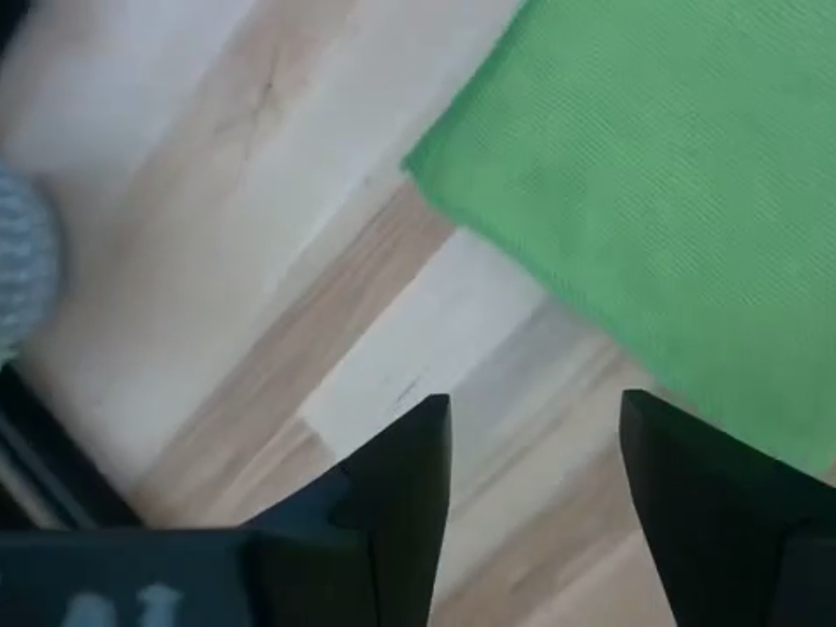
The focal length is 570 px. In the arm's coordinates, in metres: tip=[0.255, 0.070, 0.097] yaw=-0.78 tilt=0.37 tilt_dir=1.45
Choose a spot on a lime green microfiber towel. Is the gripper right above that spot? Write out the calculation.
Lime green microfiber towel: pixel (741, 164)
Where the gripper would land: (574, 351)
Gap right in the image ≈ 0.058 m
Gap up in the image ≈ 0.068 m
Image right, in the arm's axes = (cos(yaw), sin(yaw)) = (cos(-0.78), sin(-0.78)) = (0.711, -0.703)
Image up, in the arm's axes = (-sin(yaw), cos(yaw)) = (0.703, 0.711)
Move = gap right · image right + gap up · image up = 0.058 · (0.711, -0.703) + 0.068 · (0.703, 0.711) = (0.089, 0.008) m
Goal = tip + move = (0.255, 0.070) + (0.089, 0.008) = (0.344, 0.078) m
Length of the move = √(0.089² + 0.008²) = 0.089 m
Lined up (within 0.02 m)? 0.089 ≥ 0.02, so no
